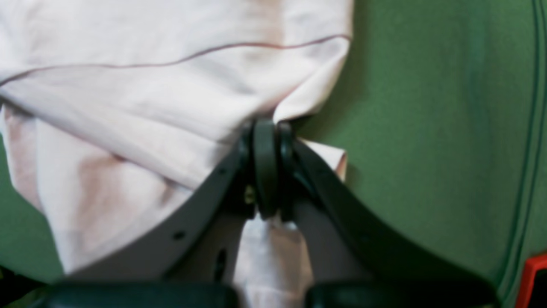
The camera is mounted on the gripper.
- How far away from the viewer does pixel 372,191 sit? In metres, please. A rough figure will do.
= 0.12
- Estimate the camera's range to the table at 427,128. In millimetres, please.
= 113
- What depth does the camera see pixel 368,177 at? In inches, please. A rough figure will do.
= 5
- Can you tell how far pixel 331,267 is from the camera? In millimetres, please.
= 67
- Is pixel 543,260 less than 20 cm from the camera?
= Yes.
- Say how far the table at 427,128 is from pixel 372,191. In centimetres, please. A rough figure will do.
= 4
